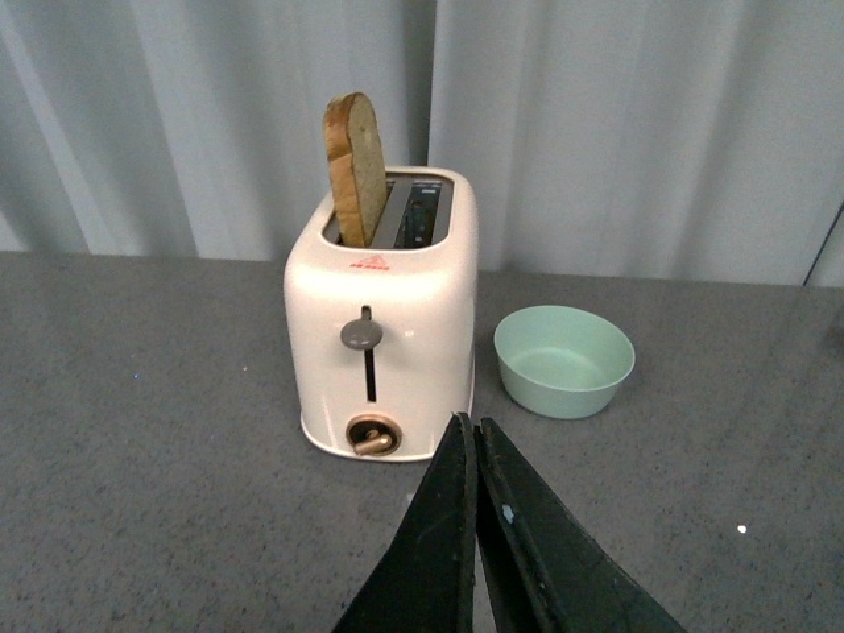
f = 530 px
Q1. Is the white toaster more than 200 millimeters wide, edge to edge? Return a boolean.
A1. False

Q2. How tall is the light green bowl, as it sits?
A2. It stands 49 millimeters high.

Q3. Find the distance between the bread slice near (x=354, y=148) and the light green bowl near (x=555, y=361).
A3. It comes to 276 millimeters.

